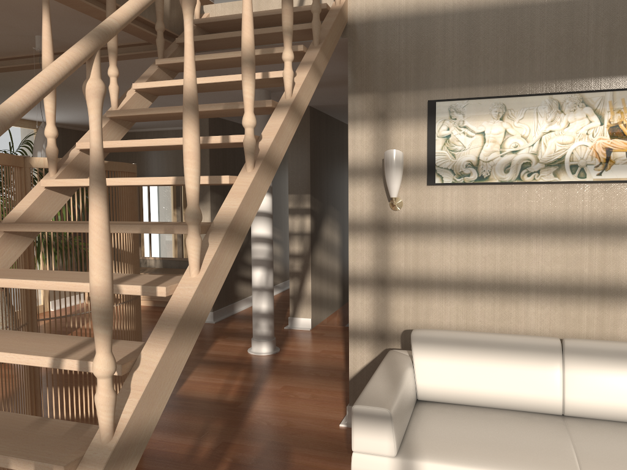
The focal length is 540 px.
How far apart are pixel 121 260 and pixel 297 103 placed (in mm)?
1357

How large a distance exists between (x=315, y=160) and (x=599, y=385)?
3972mm

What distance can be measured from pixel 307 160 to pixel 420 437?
152 inches

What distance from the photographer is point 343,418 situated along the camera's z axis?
3.54 meters

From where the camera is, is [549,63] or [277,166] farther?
[549,63]

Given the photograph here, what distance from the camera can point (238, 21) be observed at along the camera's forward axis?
3.32 meters

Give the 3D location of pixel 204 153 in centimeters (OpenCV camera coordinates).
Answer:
(-124, -92, 616)

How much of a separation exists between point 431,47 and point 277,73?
3.56 feet

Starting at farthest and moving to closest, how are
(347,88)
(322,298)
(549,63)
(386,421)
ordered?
1. (322,298)
2. (347,88)
3. (549,63)
4. (386,421)

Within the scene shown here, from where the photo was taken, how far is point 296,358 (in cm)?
486

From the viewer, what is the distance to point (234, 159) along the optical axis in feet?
22.2

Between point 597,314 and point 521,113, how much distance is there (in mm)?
1176

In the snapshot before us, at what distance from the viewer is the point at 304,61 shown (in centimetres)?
268

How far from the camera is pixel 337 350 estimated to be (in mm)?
5096

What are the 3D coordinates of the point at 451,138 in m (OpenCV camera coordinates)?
(0.79, -0.56, 3.12)

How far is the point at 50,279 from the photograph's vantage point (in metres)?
1.76

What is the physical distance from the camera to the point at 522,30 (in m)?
2.98

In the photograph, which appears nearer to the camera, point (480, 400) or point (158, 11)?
point (480, 400)

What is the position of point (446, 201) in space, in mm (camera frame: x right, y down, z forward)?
(777, -198, 3166)

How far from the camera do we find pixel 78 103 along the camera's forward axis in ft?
18.0

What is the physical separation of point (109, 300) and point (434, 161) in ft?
7.53

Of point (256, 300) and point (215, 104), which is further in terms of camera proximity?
point (256, 300)

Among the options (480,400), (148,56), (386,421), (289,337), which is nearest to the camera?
(386,421)
